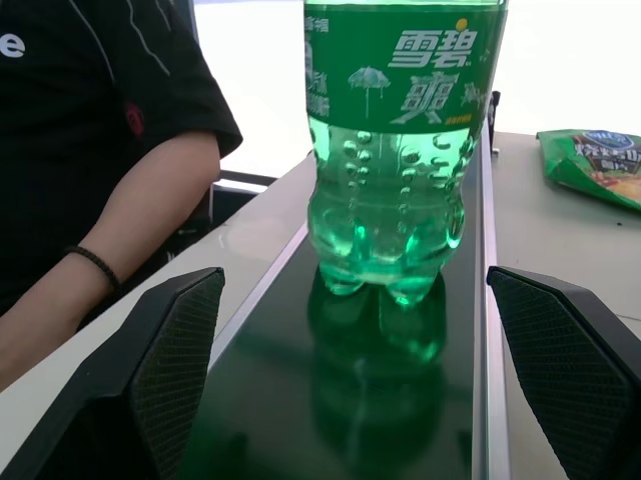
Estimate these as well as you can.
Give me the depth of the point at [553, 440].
7.6 cm, roughly.

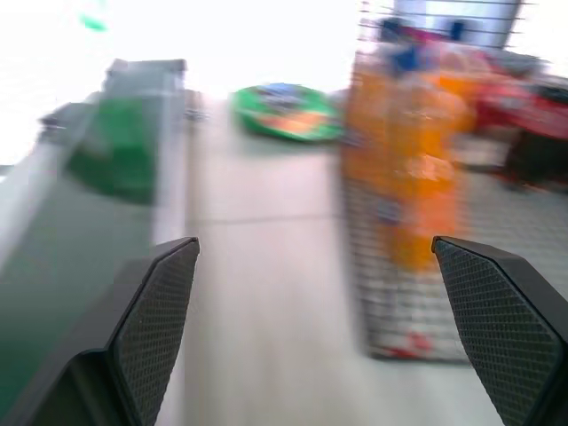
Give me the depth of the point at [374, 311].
24.3 cm, roughly.

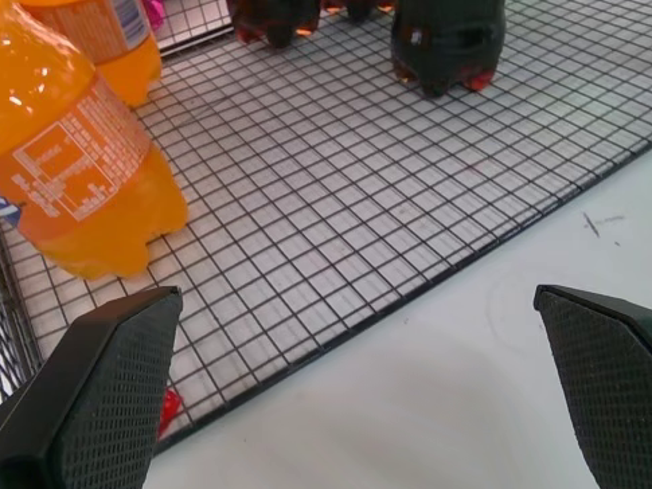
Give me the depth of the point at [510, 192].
23.9 cm, roughly.

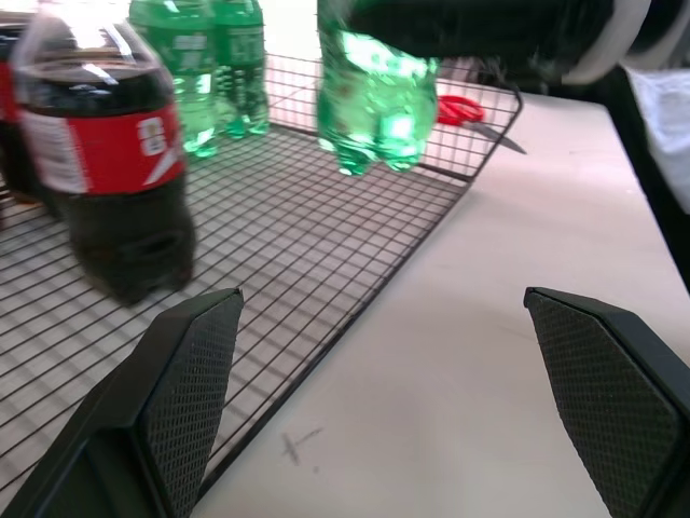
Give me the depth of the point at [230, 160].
37.8 cm, roughly.

